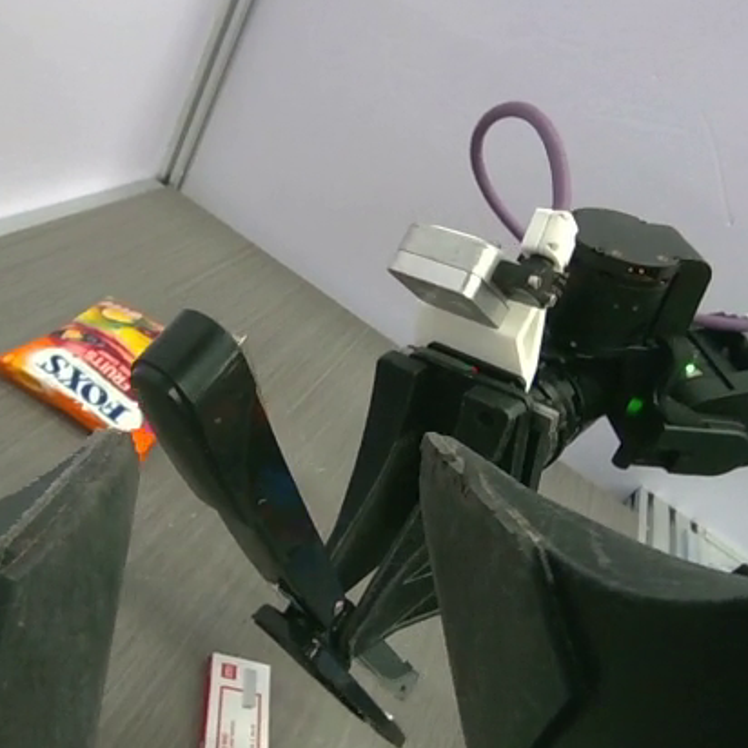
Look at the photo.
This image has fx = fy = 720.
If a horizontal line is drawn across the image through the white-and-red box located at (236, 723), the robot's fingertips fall above it.
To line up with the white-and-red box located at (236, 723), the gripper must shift left.
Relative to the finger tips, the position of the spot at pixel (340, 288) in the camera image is higher.
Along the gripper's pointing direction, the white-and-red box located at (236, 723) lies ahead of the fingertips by 0.022 metres.
